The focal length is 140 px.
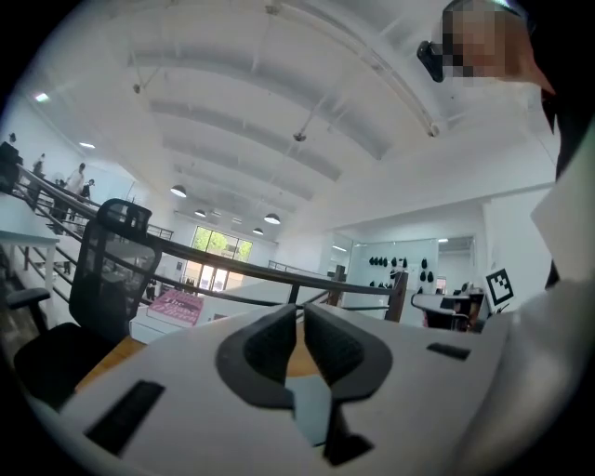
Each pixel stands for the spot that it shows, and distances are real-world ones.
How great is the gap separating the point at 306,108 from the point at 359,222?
232.1 centimetres

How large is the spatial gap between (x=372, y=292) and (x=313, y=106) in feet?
9.361

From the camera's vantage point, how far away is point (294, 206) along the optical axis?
5627 millimetres

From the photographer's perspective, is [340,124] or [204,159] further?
[204,159]

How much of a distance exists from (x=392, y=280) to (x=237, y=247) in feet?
18.712

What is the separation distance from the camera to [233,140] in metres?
3.041

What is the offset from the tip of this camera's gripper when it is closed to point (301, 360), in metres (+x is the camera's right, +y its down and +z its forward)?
(0.007, 0.408, 0.312)

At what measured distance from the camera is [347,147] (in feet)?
8.726

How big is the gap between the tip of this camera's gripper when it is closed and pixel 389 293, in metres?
1.904

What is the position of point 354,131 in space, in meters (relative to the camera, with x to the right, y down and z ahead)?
(1.064, -1.965, 2.163)

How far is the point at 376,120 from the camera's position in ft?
6.031

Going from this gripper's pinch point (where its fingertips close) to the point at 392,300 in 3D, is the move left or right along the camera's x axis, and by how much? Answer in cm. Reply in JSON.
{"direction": "right", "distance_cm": 127.1}

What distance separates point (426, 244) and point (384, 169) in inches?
90.48

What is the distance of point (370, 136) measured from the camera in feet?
7.247

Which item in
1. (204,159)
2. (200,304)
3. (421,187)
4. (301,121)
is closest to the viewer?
(200,304)

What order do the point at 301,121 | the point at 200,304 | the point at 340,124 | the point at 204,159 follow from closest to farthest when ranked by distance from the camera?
the point at 200,304 < the point at 340,124 < the point at 301,121 < the point at 204,159

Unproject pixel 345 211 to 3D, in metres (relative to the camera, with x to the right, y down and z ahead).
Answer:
(1.128, -0.591, 3.206)

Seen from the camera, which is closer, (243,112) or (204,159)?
(243,112)

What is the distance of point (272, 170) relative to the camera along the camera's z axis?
13.152 ft

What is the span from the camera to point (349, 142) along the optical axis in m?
2.520

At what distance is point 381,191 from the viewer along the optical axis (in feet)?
7.723

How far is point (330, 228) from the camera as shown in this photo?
3575 mm

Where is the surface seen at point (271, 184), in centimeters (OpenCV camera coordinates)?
(-89.4, -173.6, 448.9)

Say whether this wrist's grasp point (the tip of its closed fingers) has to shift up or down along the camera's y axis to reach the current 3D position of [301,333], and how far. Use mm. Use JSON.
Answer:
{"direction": "down", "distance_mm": 463}

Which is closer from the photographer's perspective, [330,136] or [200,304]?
[200,304]

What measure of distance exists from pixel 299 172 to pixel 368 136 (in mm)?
2096

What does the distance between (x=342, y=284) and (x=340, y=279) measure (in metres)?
1.887
